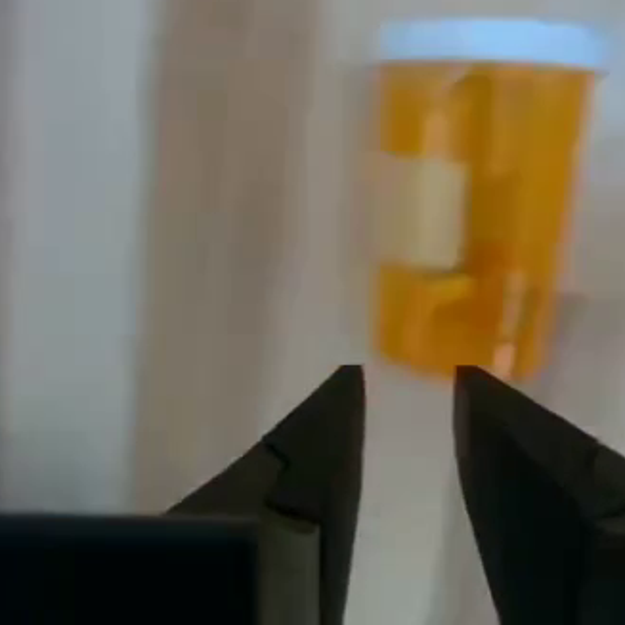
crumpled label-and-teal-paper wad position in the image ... no crumpled label-and-teal-paper wad visible
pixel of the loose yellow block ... not visible
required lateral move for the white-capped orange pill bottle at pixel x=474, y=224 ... right
